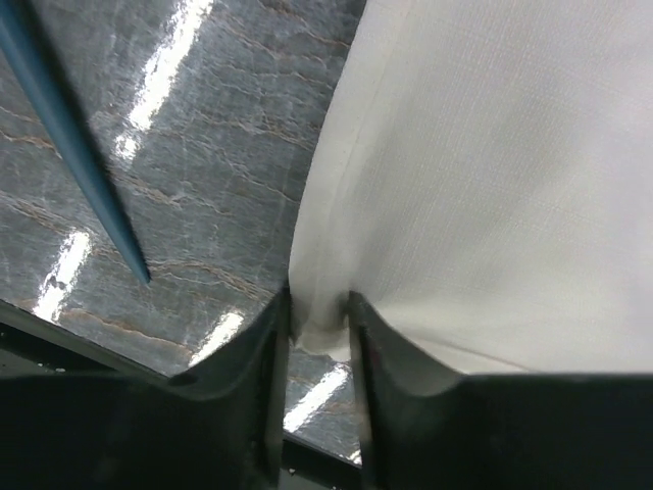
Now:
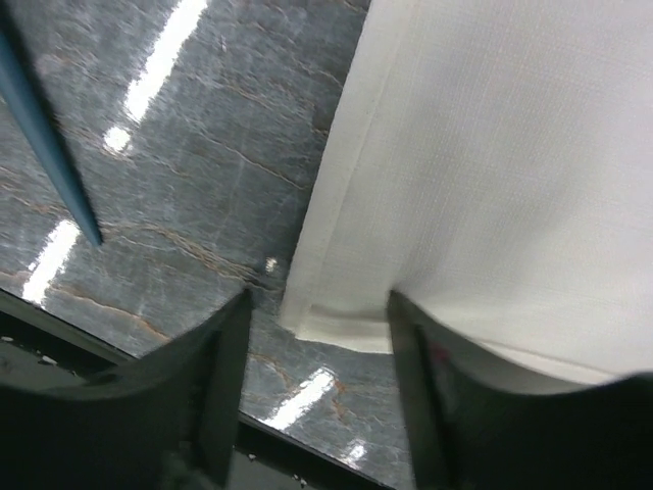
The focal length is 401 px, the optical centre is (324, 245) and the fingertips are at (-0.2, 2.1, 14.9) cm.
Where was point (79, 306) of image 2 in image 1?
[128, 339]
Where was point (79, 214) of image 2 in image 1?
[128, 255]
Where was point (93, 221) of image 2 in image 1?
[141, 260]
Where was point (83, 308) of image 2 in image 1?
[131, 340]
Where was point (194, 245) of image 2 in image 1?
[237, 278]
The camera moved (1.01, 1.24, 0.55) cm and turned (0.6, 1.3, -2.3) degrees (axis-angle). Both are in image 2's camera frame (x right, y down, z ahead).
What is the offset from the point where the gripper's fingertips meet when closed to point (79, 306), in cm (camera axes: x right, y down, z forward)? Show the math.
Same point in image 1: (128, 339)
Lens distortion: small
With the camera's turn undone = (128, 339) rotated by (-0.6, -1.3, 2.3) degrees = (112, 336)
Parallax in x = 112 - 79 = 33 px
Pixels from centre = 112 - 324 = -212 px
Depth = (focal length × move right - pixels from centre × move ahead) / parallax = (401 × 1.01 - (-212) × 0.55) / 33 = (405.01 - (-116.6)) / 33 = 521.61 / 33 = 15.8 cm
Right of the camera = (x - centre x) × depth / focal length = (79 - 324) × 15.8 / 401 = -9.7 cm
Down from the camera = (y - centre y) × depth / focal length = (306 - 245) × 15.8 / 401 = 2.4 cm
Offset = (right, down, depth) - fingertips = (-9.7, 2.4, 15.8) - (-0.2, 2.1, 14.9) = (-9.5, 0.3, 0.9) cm
Between the fingers? no
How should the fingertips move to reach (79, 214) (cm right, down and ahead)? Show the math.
Same point in image 1: (128, 255)
Lens distortion: small
With the camera's turn undone = (128, 255) rotated by (-0.6, -1.3, 2.3) degrees = (116, 251)
Parallax in x = 116 - 79 = 37 px
Pixels from centre = 116 - 324 = -208 px
Depth = (focal length × move right - pixels from centre × move ahead) / parallax = (401 × 1.01 - (-208) × 0.55) / 37 = (405.01 - (-114.4)) / 37 = 519.41 / 37 = 14.0 cm
Right of the camera = (x - centre x) × depth / focal length = (79 - 324) × 14.0 / 401 = -8.6 cm
Down from the camera = (y - centre y) × depth / focal length = (214 - 245) × 14.0 / 401 = -1.1 cm
Offset = (right, down, depth) - fingertips = (-8.6, -1.1, 14.0) - (-0.2, 2.1, 14.9) = (-8.4, -3.2, -0.9) cm
Between the fingers? no
